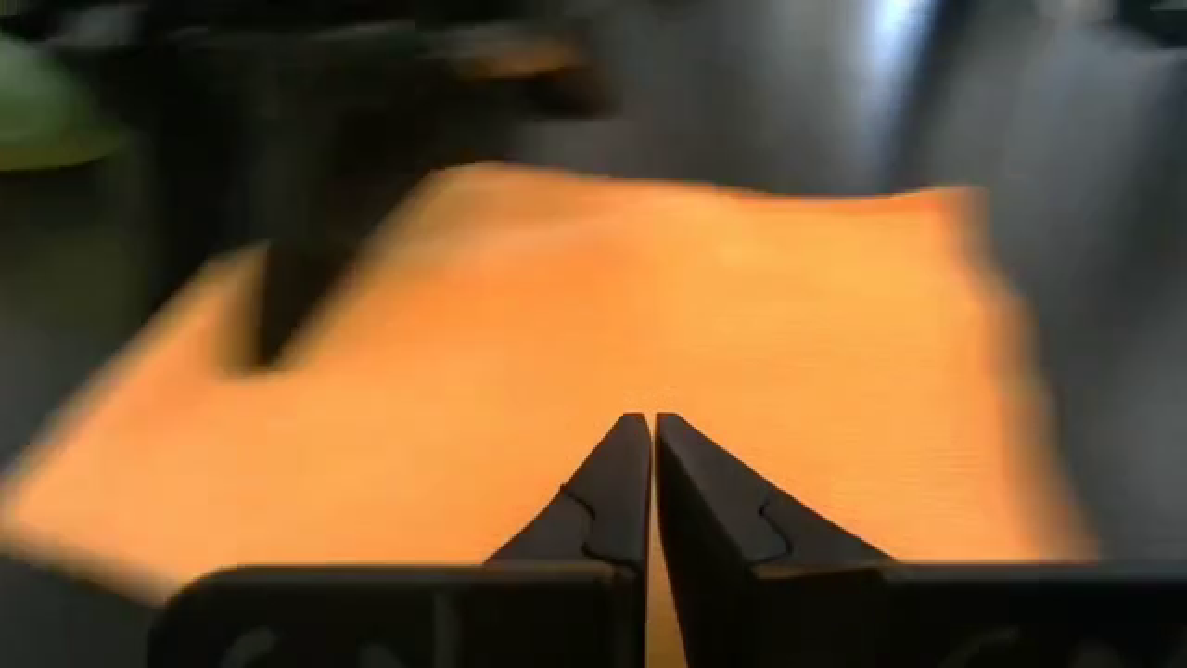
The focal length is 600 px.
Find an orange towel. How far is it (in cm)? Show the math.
Pixel: (559, 303)
Endpoints: (84, 391), (1025, 352)
Size in pixels = sqrt((1025 - 84)^2 + (391 - 352)^2) = 942 px
True size ≈ 24.9 cm
Depth = focal length * true size / size in pixels = 600 * 24.9 / 942 = 15.9 cm
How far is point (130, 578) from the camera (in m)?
0.121
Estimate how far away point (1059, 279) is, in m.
0.179
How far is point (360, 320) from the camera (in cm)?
16.3
